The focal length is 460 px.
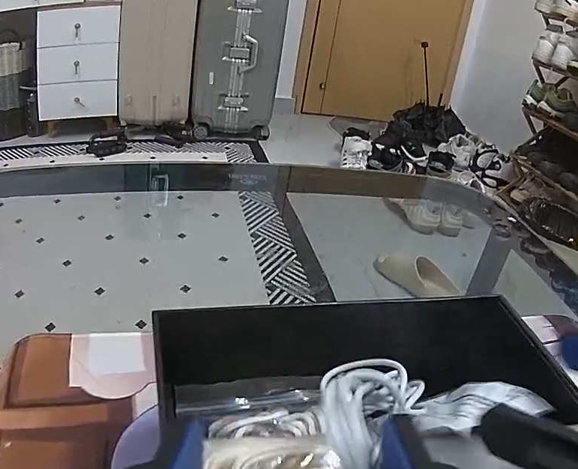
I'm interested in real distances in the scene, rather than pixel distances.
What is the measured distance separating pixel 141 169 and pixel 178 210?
0.266 feet

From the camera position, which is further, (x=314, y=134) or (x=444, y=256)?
(x=314, y=134)

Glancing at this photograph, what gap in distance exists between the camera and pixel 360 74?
242.8cm

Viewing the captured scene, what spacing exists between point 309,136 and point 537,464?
6.854ft

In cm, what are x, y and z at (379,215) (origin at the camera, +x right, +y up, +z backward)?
(10.4, 2.3, -52.3)

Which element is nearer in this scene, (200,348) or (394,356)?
(200,348)

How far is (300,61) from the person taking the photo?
7.623 feet

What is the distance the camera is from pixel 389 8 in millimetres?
2249

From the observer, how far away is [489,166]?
6.381 feet

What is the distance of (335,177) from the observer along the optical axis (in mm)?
560

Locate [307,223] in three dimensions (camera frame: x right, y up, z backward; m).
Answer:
(0.019, 0.011, -0.472)

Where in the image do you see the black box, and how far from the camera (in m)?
(348, 333), 0.207 m

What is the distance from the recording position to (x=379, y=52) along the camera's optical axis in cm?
237.5

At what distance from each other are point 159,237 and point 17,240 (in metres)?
0.14

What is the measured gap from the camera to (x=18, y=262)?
0.34 m

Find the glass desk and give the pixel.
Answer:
(70, 257)

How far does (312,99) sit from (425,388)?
2365mm

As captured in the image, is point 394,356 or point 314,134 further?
point 314,134

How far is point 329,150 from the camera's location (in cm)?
200.2
